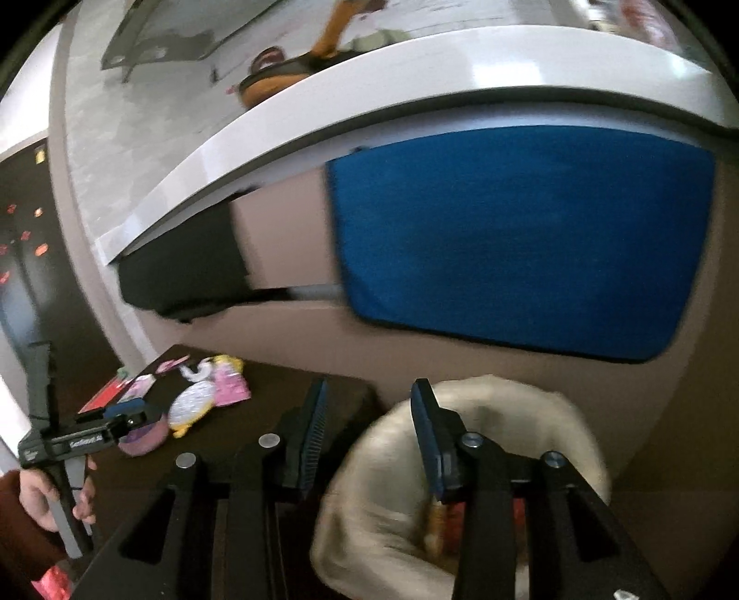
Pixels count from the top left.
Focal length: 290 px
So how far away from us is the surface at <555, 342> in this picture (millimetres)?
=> The camera is 228 mm from the surface at <555, 342>.
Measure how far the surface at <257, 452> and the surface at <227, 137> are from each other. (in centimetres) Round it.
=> Just about 31 cm.
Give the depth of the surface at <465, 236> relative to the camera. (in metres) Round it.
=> The depth is 0.22 m.
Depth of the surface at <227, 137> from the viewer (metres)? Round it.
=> Close to 0.23 m.
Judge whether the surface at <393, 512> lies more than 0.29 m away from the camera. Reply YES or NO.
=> NO
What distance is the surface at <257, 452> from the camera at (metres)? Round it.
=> 0.07 m.
